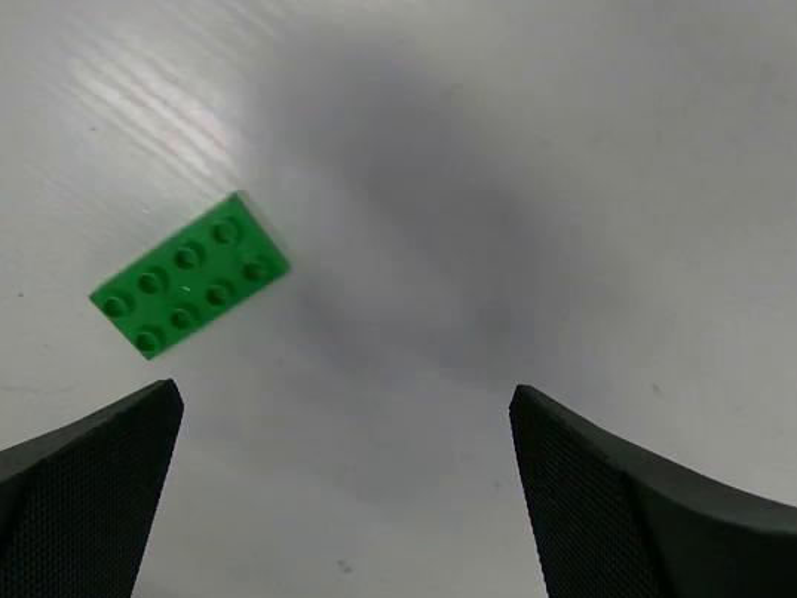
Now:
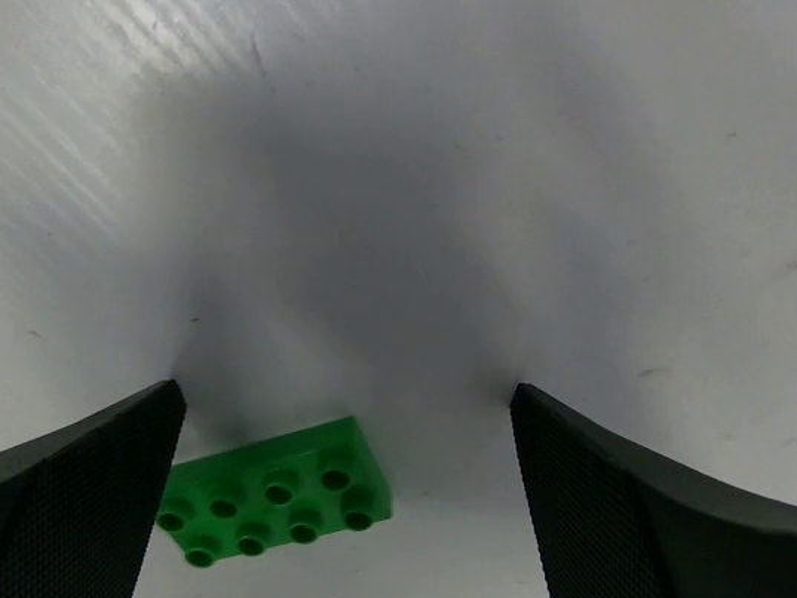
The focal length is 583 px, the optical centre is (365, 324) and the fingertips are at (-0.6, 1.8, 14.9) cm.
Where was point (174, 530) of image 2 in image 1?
[117, 317]
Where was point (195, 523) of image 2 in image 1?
[135, 311]
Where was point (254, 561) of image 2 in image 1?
[191, 339]
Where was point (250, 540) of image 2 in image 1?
[177, 313]
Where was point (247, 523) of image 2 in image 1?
[176, 302]
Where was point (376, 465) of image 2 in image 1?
[267, 237]
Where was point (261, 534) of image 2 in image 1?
[186, 307]
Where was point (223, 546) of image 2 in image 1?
[164, 334]
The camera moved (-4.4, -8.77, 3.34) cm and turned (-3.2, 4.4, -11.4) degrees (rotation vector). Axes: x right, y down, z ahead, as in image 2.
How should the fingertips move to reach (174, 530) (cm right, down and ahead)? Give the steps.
In image 1: (117, 317)
Lens distortion: small
Corrected for the turn = (117, 317) rotated by (3.2, -4.4, 11.4) degrees = (71, 228)
Shift in y = 228 - 530 = -302 px
Pixels from centre = 228 - 324 = -96 px
Depth = (focal length · move down - pixels from centre · move ahead) / shift = (583 · (-8.77) - (-96) · 3.34) / (-302) = (-5112.91 - (-320.64)) / (-302) = -4792.27 / (-302) = 15.9 cm
Right of the camera = (x - centre x) · depth / focal length = (174 - 365) · 15.9 / 583 = -5.2 cm
Down from the camera = (y - centre y) · depth / focal length = (530 - 324) · 15.9 / 583 = 5.6 cm
From the fingertips = (right, down, depth) - fingertips = (-5.2, 5.6, 15.9) - (-0.6, 1.8, 14.9) = (-4.6, 3.8, 1.0) cm
If I closed now, would that point be between the fingertips? no
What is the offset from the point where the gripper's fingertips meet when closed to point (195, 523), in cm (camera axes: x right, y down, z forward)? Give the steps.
In image 1: (135, 311)
Lens distortion: small
Corrected for the turn = (135, 311) rotated by (3.2, -4.4, 11.4) degrees = (91, 226)
Shift in y = 226 - 523 = -297 px
Pixels from centre = 226 - 324 = -98 px
Depth = (focal length · move down - pixels from centre · move ahead) / shift = (583 · (-8.77) - (-98) · 3.34) / (-297) = (-5112.91 - (-327.32)) / (-297) = -4785.59 / (-297) = 16.1 cm
Right of the camera = (x - centre x) · depth / focal length = (195 - 365) · 16.1 / 583 = -4.7 cm
Down from the camera = (y - centre y) · depth / focal length = (523 - 324) · 16.1 / 583 = 5.5 cm
From the fingertips = (right, down, depth) - fingertips = (-4.7, 5.5, 16.1) - (-0.6, 1.8, 14.9) = (-4.1, 3.7, 1.2) cm
If I closed now, would that point be between the fingertips? no
